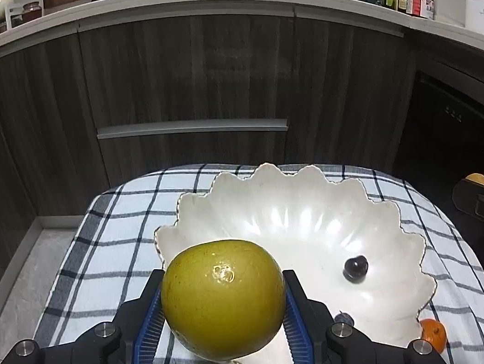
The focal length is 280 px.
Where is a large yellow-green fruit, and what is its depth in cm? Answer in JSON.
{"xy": [222, 289], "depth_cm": 8.5}
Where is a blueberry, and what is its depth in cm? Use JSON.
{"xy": [357, 266], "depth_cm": 28.3}
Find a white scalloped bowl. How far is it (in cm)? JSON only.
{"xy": [311, 222], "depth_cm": 35.9}
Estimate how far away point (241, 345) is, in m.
0.083
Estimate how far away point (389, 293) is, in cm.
25.7
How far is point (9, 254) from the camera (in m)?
0.799
